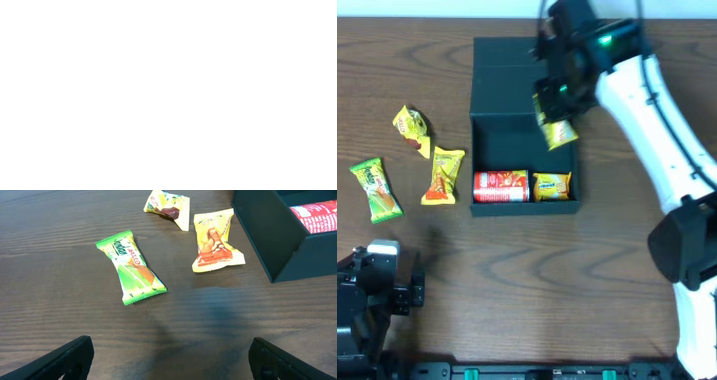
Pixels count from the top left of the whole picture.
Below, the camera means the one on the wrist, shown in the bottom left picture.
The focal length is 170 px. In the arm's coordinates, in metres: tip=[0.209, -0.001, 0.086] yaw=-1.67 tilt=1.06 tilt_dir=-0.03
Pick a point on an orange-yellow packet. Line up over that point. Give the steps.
Orange-yellow packet: pixel (213, 240)
Spot straight below the gripper: (179, 372)
Offset right in the picture ≈ 0.051 m
Offset up in the picture ≈ 0.151 m
Picture right, in the arm's axes = (cos(yaw), sin(yaw)) = (cos(-1.67), sin(-1.67)) = (-0.099, -0.995)
Picture up, in the arm's axes = (-sin(yaw), cos(yaw)) = (0.995, -0.099)
Move = offset right × picture right + offset up × picture up = 0.051 × (-0.099, -0.995) + 0.151 × (0.995, -0.099) = (0.145, -0.066) m
New position = tip + move = (0.209, -0.001) + (0.145, -0.066) = (0.354, -0.067) m
Length of the move = √(0.145² + (-0.066)²) = 0.159 m
Lined up before the move (within 0.02 m)? 0.159 ≥ 0.02, so no
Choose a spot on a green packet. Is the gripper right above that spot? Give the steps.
Green packet: pixel (132, 267)
Spot straight below the gripper: (179, 372)
Offset right in the picture ≈ -0.057 m
Offset up in the picture ≈ 0.120 m
Picture right, in the arm's axes = (cos(yaw), sin(yaw)) = (cos(-1.67), sin(-1.67)) = (-0.099, -0.995)
Picture up, in the arm's axes = (-sin(yaw), cos(yaw)) = (0.995, -0.099)
Move = offset right × picture right + offset up × picture up = -0.057 × (-0.099, -0.995) + 0.120 × (0.995, -0.099) = (0.125, 0.045) m
New position = tip + move = (0.209, -0.001) + (0.125, 0.045) = (0.334, 0.044) m
Length of the move = √(0.125² + 0.045²) = 0.133 m
Lined up (within 0.02 m)? 0.133 ≥ 0.02, so no
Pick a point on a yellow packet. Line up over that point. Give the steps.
Yellow packet: pixel (167, 205)
Spot straight below the gripper: (179, 372)
Offset right in the picture ≈ -0.012 m
Offset up in the picture ≈ 0.249 m
Picture right, in the arm's axes = (cos(yaw), sin(yaw)) = (cos(-1.67), sin(-1.67)) = (-0.099, -0.995)
Picture up, in the arm's axes = (-sin(yaw), cos(yaw)) = (0.995, -0.099)
Move = offset right × picture right + offset up × picture up = -0.012 × (-0.099, -0.995) + 0.249 × (0.995, -0.099) = (0.249, -0.013) m
New position = tip + move = (0.209, -0.001) + (0.249, -0.013) = (0.458, -0.014) m
Length of the move = √(0.249² + (-0.013)²) = 0.249 m
Lined up before the move (within 0.02 m)? 0.249 ≥ 0.02, so no
